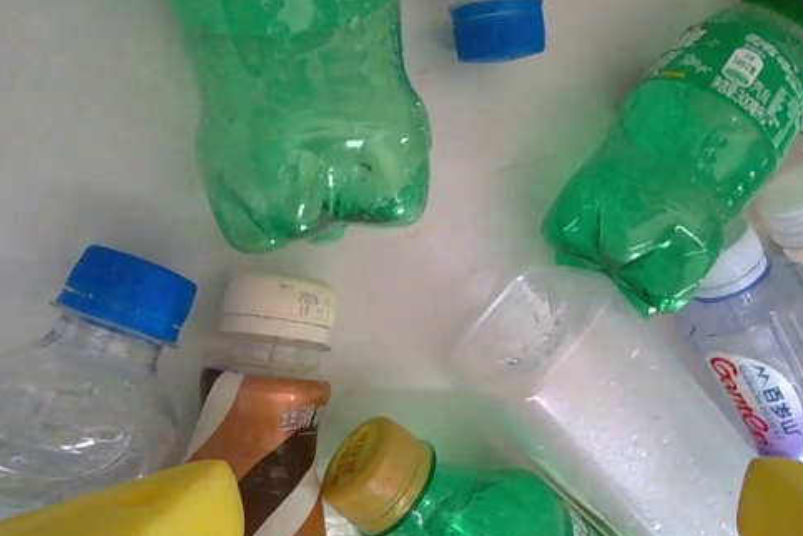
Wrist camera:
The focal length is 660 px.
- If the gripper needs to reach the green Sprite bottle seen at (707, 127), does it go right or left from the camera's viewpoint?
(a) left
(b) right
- (b) right
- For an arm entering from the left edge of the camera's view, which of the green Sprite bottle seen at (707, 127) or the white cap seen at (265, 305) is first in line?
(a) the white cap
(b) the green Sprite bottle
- (a) the white cap
